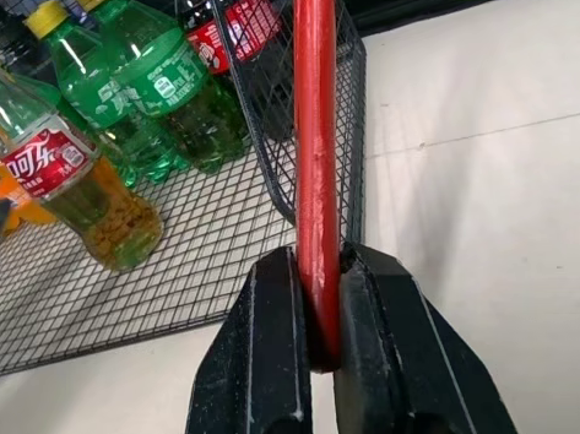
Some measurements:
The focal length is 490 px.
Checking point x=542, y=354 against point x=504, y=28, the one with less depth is point x=542, y=354.
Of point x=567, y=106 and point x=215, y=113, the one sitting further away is point x=215, y=113.
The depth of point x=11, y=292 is 40.7 cm.
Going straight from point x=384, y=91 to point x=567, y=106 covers 12.3 cm.
